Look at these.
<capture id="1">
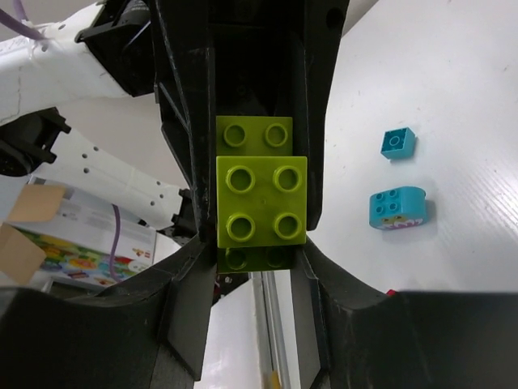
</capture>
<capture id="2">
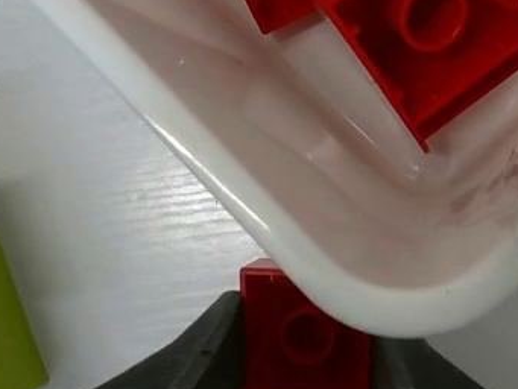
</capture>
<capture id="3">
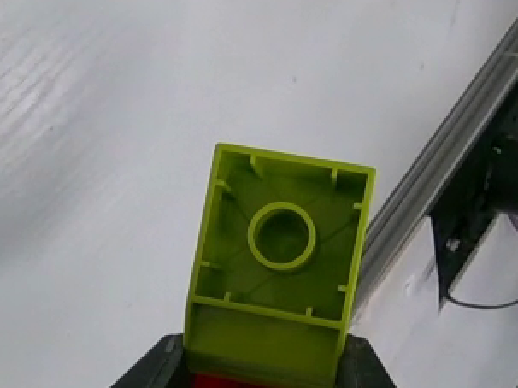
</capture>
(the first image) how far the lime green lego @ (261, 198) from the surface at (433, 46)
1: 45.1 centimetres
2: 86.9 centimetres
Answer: 1
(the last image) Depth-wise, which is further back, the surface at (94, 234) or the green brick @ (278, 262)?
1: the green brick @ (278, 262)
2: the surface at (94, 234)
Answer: 2
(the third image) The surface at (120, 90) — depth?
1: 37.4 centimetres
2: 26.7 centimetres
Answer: 2
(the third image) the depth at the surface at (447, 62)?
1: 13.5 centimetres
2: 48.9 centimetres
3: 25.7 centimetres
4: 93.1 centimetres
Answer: 2
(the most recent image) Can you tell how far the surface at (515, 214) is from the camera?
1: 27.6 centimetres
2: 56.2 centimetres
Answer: 2
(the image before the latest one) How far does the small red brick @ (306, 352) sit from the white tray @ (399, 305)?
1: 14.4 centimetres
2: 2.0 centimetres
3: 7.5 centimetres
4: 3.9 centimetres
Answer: 3
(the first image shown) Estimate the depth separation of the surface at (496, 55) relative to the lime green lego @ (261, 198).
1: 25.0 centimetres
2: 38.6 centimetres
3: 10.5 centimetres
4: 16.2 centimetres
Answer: 1
